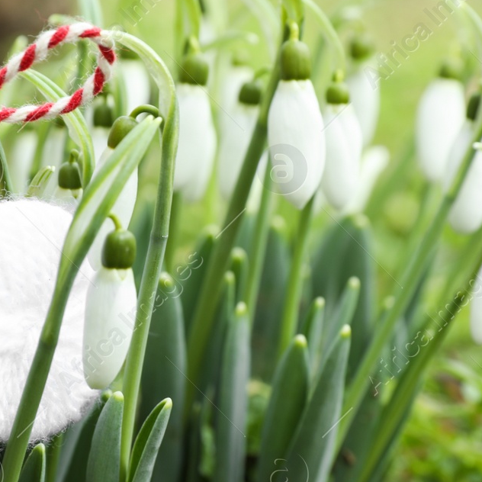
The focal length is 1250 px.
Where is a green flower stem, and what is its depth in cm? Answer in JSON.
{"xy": [158, 232], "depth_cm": 24.1}
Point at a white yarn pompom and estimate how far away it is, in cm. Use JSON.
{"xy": [6, 318], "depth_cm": 23.9}
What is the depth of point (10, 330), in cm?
24.1
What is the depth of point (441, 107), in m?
0.331
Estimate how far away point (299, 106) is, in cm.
26.6
